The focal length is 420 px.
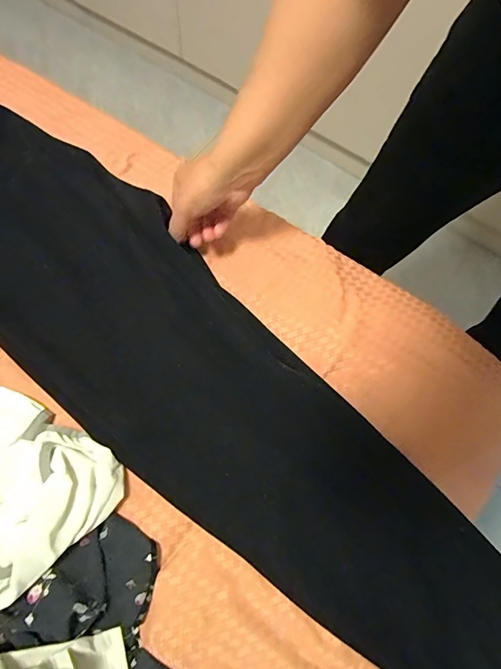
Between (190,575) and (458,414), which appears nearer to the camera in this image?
(190,575)

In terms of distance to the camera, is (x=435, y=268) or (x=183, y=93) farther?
(x=183, y=93)

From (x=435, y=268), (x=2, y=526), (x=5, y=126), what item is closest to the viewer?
(x=2, y=526)

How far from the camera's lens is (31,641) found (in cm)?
35.1

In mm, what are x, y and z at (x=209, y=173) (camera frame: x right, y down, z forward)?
(-43, -160, 442)

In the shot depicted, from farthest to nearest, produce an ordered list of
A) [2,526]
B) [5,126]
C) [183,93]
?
[183,93]
[5,126]
[2,526]

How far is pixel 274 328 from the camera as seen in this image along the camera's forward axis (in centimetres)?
52.0

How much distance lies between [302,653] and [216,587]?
0.337 ft

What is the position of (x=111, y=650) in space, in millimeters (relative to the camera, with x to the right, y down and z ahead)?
(-135, 307, 376)

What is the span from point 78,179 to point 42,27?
4.302ft

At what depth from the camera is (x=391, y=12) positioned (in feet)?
1.17

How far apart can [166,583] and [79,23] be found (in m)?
1.82

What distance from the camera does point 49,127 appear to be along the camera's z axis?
0.62m

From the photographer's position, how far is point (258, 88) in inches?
15.29

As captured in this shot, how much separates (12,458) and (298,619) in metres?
0.34

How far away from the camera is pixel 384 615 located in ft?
1.35

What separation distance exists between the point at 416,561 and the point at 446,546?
3.5 cm

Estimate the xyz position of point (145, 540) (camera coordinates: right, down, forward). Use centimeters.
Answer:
(-11.2, 22.0, 42.2)

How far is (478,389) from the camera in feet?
1.65

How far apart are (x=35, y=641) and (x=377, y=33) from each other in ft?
1.96

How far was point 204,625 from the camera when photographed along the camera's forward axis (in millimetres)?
390

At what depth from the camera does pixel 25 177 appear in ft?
1.85

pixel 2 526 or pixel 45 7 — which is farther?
pixel 45 7
